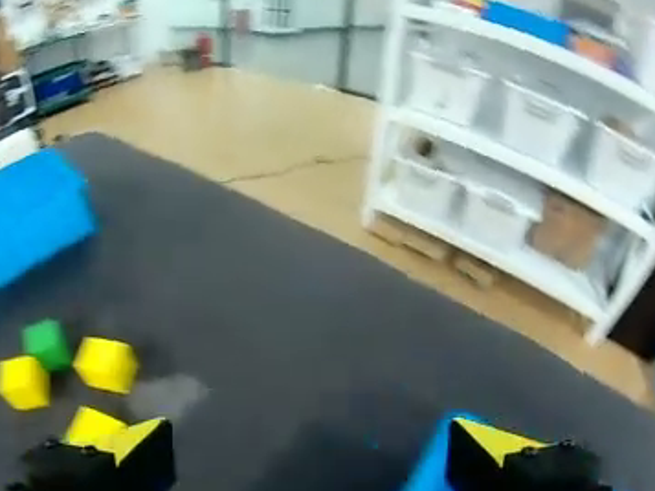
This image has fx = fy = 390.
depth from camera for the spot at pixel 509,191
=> About 131.6 centimetres.
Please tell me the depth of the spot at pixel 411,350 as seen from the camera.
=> I'd estimate 32.0 centimetres.
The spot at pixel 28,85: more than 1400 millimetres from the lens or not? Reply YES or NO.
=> YES
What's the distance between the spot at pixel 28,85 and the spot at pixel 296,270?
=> About 401.8 centimetres apart.
